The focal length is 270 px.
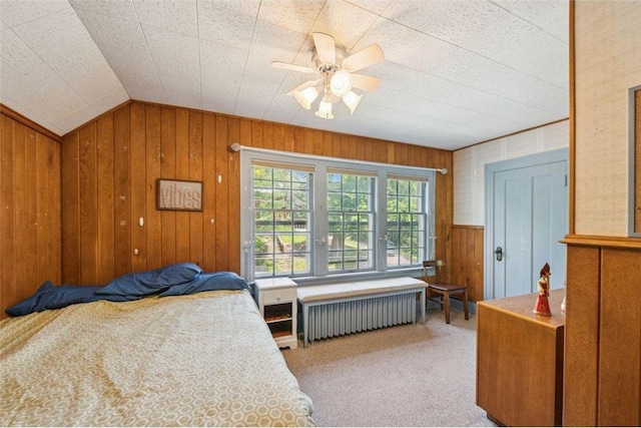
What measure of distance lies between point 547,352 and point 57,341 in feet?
9.08

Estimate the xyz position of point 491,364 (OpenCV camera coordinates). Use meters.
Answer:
(1.15, 1.01, 1.80)

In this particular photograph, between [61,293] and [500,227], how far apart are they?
4.84m

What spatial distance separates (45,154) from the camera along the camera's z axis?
89.7 inches

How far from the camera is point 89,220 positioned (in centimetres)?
255

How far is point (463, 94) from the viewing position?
246 cm

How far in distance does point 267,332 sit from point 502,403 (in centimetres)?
159

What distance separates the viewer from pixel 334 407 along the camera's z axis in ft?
6.36

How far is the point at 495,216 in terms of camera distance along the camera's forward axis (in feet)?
12.3

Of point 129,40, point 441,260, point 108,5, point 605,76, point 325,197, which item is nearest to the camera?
point 605,76

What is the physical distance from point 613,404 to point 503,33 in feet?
6.41

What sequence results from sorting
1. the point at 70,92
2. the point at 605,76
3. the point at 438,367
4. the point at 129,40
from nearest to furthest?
the point at 605,76
the point at 129,40
the point at 70,92
the point at 438,367

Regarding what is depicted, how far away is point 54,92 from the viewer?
1.95m

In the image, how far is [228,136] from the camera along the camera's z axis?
304cm

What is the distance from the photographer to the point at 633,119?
3.27 feet

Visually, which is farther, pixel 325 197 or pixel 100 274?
pixel 325 197

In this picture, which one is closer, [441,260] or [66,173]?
[66,173]

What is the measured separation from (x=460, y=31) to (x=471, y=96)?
1042mm

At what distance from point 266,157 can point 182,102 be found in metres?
1.02

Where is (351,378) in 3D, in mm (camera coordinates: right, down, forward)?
(263, 1413, 2291)

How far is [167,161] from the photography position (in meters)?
2.81

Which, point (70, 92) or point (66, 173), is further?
point (66, 173)

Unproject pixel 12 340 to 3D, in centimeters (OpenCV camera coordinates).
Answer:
(-178, 73, 154)
